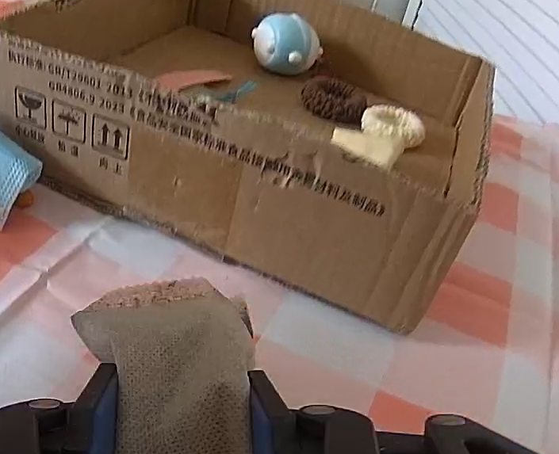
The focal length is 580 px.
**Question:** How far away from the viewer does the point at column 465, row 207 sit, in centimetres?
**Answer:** 22.9

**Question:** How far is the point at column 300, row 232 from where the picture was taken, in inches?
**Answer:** 10.3

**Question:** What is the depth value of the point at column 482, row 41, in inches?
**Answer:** 30.2

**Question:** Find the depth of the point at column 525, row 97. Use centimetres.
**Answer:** 64.5

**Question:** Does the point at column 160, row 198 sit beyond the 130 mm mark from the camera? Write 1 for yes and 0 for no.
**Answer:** 1

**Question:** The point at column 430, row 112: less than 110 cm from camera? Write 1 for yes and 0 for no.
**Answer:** 1

